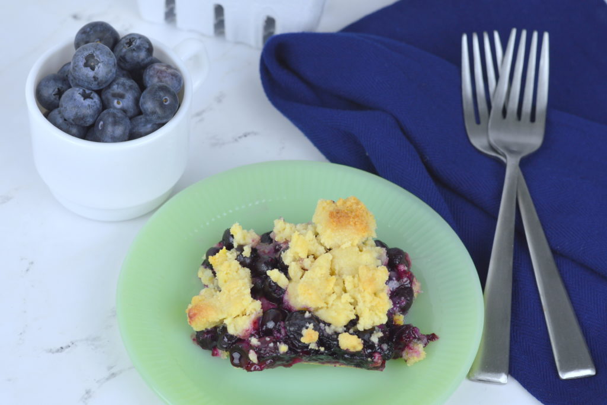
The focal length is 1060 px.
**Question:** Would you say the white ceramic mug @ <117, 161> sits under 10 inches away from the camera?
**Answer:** No.

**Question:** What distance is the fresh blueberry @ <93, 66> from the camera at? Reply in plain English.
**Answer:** 17.9 inches, roughly.

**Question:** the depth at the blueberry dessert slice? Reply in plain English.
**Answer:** The blueberry dessert slice sits about 17.2 inches away.

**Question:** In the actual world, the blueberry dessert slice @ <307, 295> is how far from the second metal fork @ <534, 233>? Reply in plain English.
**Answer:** My estimate is 5.1 inches.

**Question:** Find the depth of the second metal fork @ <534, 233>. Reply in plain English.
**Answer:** Its depth is about 19.9 inches.

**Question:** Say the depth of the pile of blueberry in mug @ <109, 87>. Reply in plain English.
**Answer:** Around 18.4 inches.

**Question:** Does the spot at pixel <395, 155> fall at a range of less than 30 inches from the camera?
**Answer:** Yes.

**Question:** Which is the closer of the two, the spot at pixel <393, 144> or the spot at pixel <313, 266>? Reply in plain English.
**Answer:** Looks like the spot at pixel <313, 266>.

